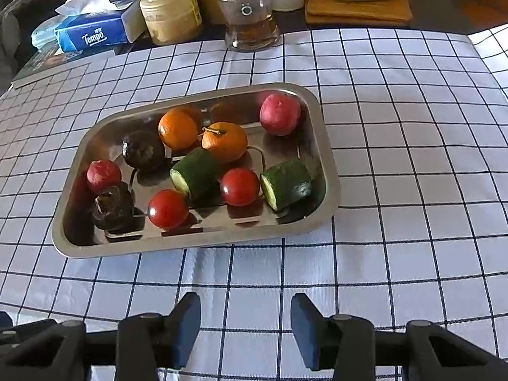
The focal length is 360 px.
Q1. In standard image coordinates, is the x value of the steel tray seen at x=71, y=226 greater than half the image width?
[a] no [b] yes
A1. [a]

Q2. Would you need to add to the steel tray seen at x=71, y=226's x-coordinate to reach the centre's x?
[a] no [b] yes
A2. [b]

Q3. Is a small cleared corner of the counter enough for the steel tray seen at x=71, y=226 if it's enough for the red tomato seen at x=240, y=185?
[a] no [b] yes
A3. [a]

